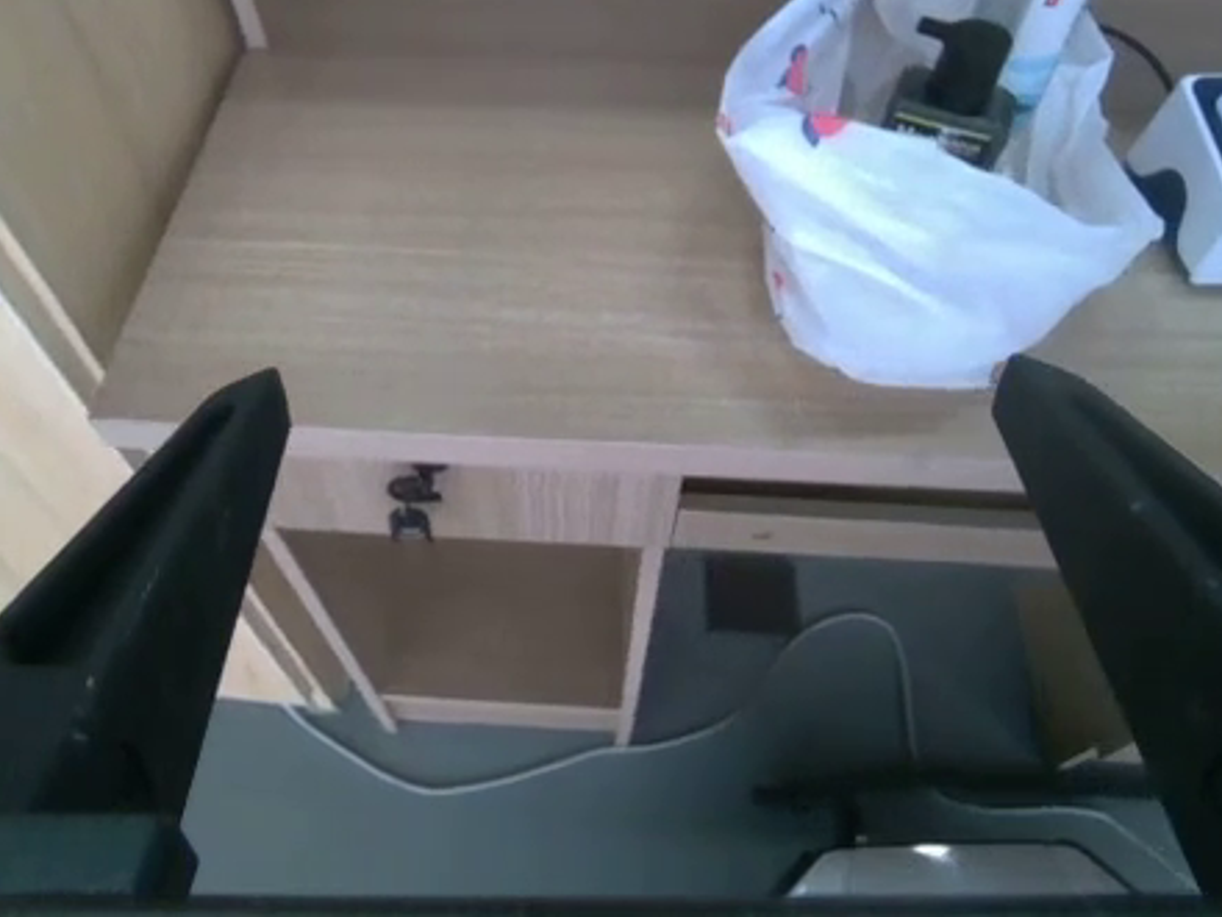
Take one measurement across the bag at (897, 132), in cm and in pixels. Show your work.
Actual size ~ 22.6 cm
Endpoints: (781, 9), (1067, 312)
Size in pixels = sqrt((1067 - 781)**2 + (312 - 9)**2) = 417 px
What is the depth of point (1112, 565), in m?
0.101
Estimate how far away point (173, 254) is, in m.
0.553
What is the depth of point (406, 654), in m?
1.038
